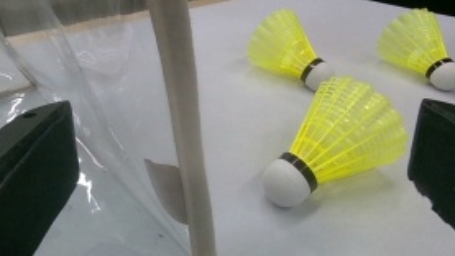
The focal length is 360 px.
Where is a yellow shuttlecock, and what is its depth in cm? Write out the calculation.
Pixel: (411, 46)
Opposite edges: (414, 71), (438, 26)
Size in the image = sqrt((438 - 414)^2 + (71 - 26)^2) = 51 px
Physical size: about 5.0 cm
Distance = focal length * physical size / size in the image = 360 * 5.0 / 51 = 35.3 cm
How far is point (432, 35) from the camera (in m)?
0.344
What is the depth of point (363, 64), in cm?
38.3
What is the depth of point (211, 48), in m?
0.413
